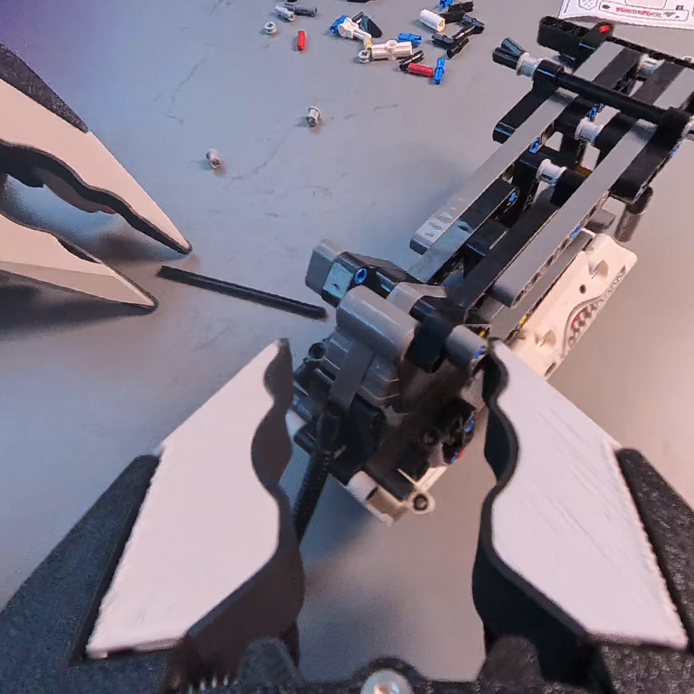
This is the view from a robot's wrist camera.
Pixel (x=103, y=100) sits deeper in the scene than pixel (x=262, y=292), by eleven centimetres.
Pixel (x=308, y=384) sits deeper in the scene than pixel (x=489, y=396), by three centimetres.
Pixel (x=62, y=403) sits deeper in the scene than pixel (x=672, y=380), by six centimetres.
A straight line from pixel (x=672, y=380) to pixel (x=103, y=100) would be thirty-eight centimetres long.
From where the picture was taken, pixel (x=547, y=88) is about seventeen centimetres away.
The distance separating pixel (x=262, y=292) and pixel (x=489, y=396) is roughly fifteen centimetres.
